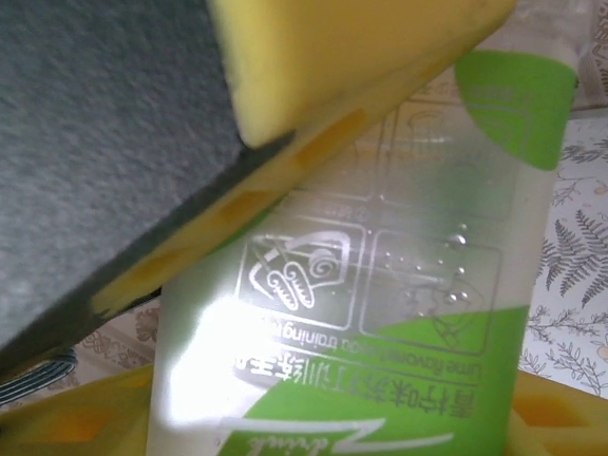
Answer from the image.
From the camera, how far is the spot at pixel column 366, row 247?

Somewhere near 54 millimetres.

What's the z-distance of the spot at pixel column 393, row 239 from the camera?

I'd say 53 millimetres.

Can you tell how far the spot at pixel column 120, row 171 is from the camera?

34 millimetres.

